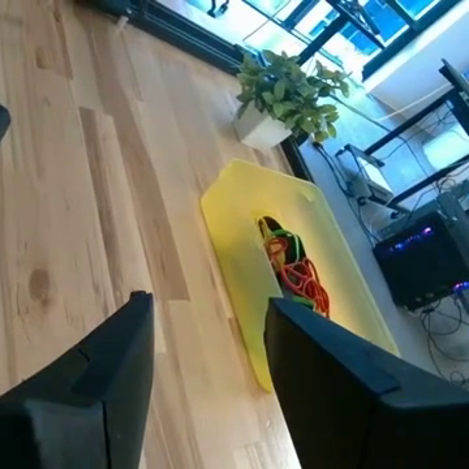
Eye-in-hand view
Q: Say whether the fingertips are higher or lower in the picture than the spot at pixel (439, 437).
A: higher
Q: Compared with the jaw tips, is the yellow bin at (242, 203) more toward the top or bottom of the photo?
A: top
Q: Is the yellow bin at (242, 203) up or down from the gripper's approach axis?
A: down
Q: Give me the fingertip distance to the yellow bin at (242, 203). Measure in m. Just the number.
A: 0.363
